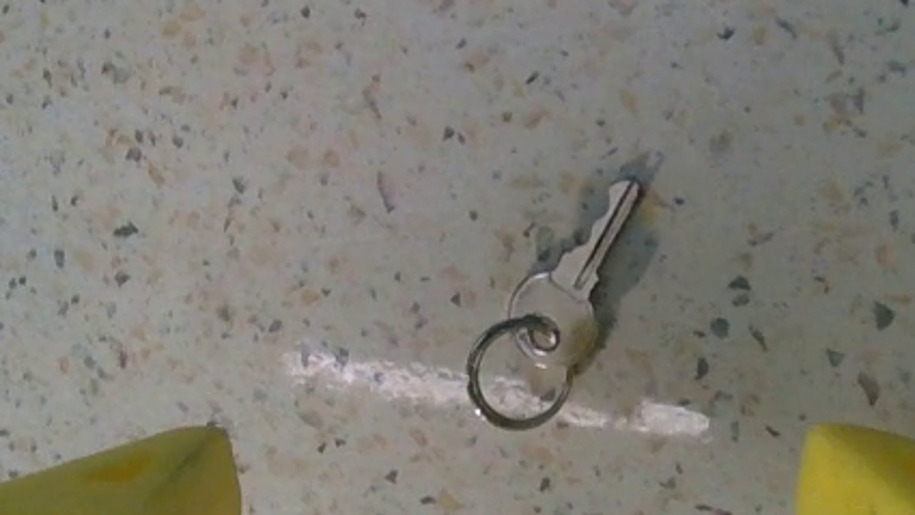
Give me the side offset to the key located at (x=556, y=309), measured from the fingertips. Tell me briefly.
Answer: 0.6 cm to the right.
